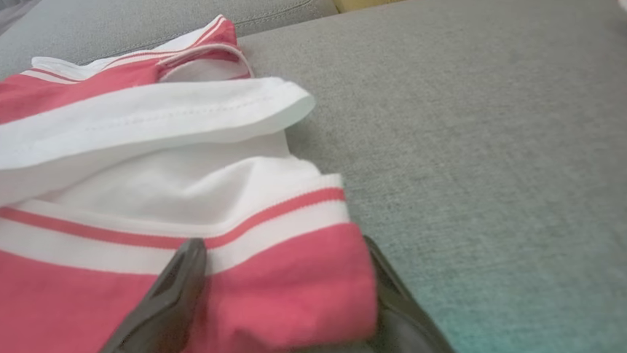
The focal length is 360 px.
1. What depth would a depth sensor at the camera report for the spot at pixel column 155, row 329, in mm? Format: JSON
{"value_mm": 69}
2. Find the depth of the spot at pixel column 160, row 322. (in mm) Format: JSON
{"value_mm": 71}
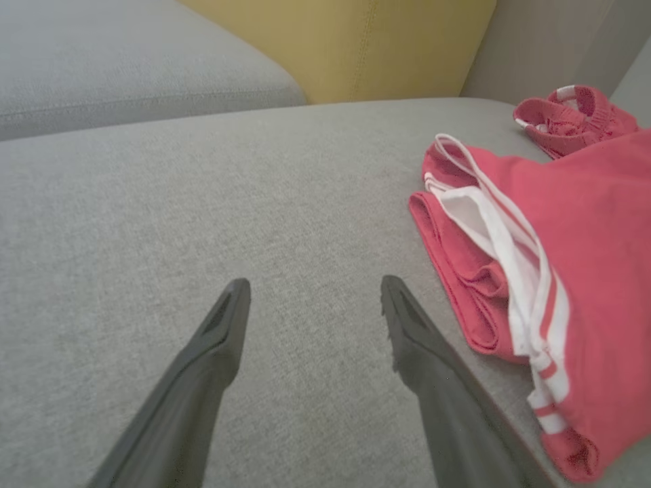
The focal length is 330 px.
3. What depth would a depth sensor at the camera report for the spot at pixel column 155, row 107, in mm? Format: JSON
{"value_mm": 444}
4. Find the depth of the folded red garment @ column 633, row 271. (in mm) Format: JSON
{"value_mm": 172}
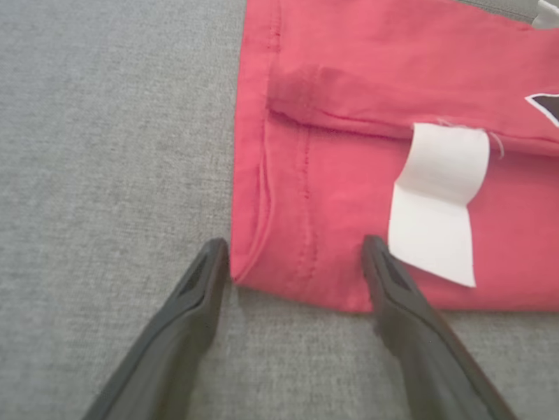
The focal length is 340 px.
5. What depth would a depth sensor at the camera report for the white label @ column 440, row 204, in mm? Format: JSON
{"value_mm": 113}
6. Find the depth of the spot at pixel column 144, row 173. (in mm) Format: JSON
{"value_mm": 112}
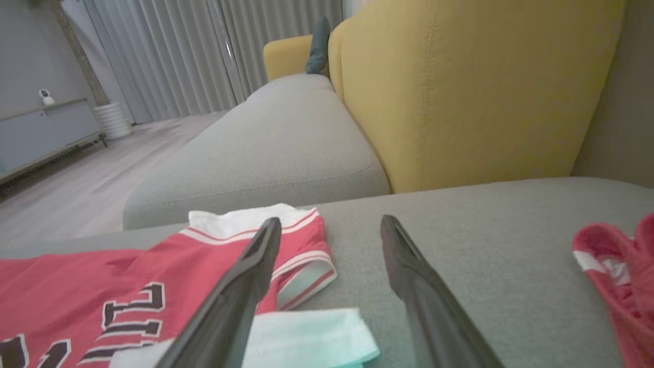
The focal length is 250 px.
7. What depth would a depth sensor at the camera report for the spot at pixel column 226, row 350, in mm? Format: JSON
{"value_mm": 62}
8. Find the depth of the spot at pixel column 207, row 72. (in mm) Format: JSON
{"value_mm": 3190}
